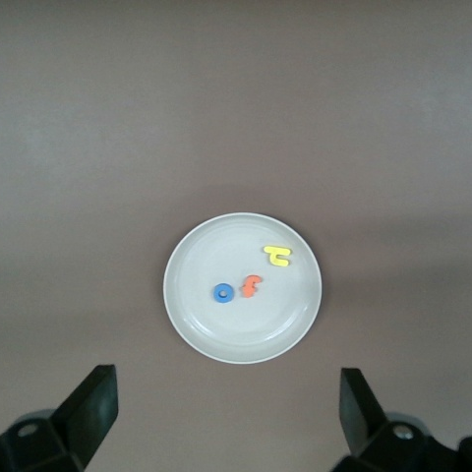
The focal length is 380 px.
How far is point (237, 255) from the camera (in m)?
0.489
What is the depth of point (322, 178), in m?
0.478
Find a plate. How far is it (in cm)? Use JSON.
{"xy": [242, 284], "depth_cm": 49.6}
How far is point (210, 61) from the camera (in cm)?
45.1
